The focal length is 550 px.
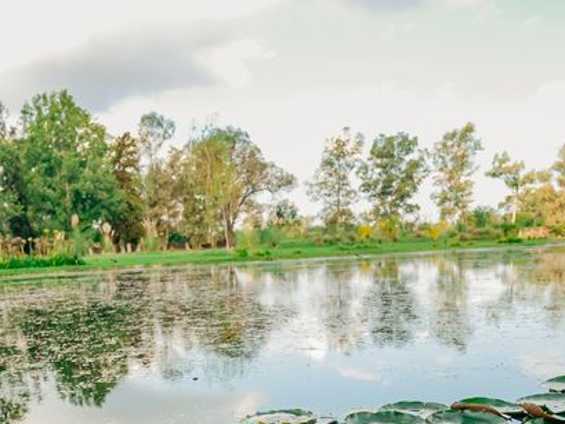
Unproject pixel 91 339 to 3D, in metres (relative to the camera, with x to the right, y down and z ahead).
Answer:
(-2.32, 1.55, 6.70)

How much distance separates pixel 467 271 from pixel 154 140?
3397 centimetres

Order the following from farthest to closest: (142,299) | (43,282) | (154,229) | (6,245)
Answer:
(154,229) → (6,245) → (43,282) → (142,299)

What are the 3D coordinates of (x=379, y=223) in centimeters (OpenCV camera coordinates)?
(677, 79, 3876)

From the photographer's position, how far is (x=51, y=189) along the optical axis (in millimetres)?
35695

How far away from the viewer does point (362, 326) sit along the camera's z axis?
6.81 metres

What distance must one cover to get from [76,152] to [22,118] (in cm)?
488

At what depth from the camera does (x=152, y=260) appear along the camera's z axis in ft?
83.2

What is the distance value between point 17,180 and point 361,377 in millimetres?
36820

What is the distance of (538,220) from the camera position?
132ft

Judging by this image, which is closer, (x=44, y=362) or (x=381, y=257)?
(x=44, y=362)

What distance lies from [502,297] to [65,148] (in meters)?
34.1

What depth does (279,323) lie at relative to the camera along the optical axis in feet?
23.7

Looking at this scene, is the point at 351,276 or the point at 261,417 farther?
the point at 351,276

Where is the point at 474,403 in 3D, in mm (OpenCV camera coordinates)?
(1214, 1215, 3469)

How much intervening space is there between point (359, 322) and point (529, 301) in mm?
3029

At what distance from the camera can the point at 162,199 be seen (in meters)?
41.8

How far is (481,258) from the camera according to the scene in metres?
19.5

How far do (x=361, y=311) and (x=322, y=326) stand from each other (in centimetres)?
131

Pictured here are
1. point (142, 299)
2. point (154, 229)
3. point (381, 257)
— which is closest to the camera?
point (142, 299)

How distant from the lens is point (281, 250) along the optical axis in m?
28.0

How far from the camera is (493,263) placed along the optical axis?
17.2 meters

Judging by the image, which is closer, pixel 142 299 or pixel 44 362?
pixel 44 362
